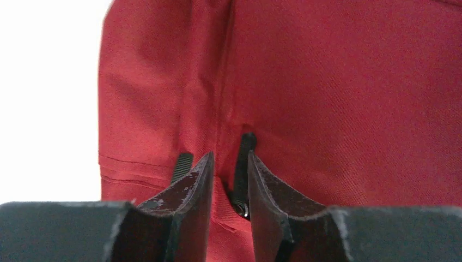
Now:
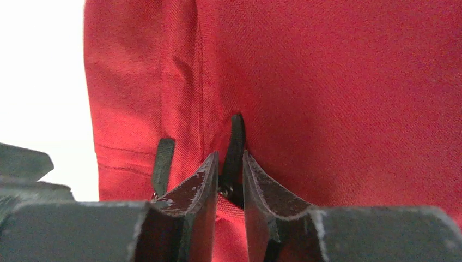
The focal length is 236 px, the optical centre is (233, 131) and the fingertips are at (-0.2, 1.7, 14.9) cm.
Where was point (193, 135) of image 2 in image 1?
[211, 149]
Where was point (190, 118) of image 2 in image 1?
[209, 133]
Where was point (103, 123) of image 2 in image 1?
[112, 134]
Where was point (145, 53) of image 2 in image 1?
[166, 65]
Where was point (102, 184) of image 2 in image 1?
[105, 196]
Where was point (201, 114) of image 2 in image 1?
[219, 129]
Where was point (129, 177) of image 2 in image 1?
[137, 189]
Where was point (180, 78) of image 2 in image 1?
[201, 94]
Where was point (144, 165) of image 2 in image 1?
[154, 177]
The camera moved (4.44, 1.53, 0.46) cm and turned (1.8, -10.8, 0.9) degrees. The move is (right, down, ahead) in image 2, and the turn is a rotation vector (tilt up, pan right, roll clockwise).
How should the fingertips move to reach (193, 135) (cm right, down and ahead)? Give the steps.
Match in image 1: (211, 149)
Lens distortion: small
Corrected for the turn = (211, 149) rotated by (-1.8, 10.8, -0.9) degrees = (256, 157)
Disparity in x = 256 - 193 = 63 px
Pixels from centre = 256 - 233 = 23 px
Depth = (focal length * move right - pixels from centre * move ahead) / disparity = (236 * 4.44 - 23 * 0.46) / 63 = (1047.84 - 10.58) / 63 = 1037.26 / 63 = 16.5 cm
Right of the camera = (x - centre x) * depth / focal length = (193 - 233) * 16.5 / 236 = -2.8 cm
Down from the camera = (y - centre y) * depth / focal length = (135 - 131) * 16.5 / 236 = 0.3 cm
Offset = (right, down, depth) - fingertips = (-2.8, 0.3, 16.5) - (-0.2, 1.7, 14.9) = (-2.6, -1.4, 1.6) cm
Would closing now pinch that exact spot? no
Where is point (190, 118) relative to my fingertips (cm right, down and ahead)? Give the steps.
Match in image 1: (209, 133)
Lens distortion: small
Corrected for the turn = (209, 133) rotated by (-1.8, 10.8, -0.9) degrees = (254, 140)
Disparity in x = 254 - 190 = 64 px
Pixels from centre = 254 - 233 = 21 px
Depth = (focal length * move right - pixels from centre * move ahead) / disparity = (236 * 4.44 - 21 * 0.46) / 64 = (1047.84 - 9.66) / 64 = 1038.18 / 64 = 16.2 cm
Right of the camera = (x - centre x) * depth / focal length = (190 - 233) * 16.2 / 236 = -3.0 cm
Down from the camera = (y - centre y) * depth / focal length = (118 - 131) * 16.2 / 236 = -0.9 cm
Offset = (right, down, depth) - fingertips = (-3.0, -0.9, 16.2) - (-0.2, 1.7, 14.9) = (-2.8, -2.6, 1.3) cm
Would closing now pinch that exact spot? no
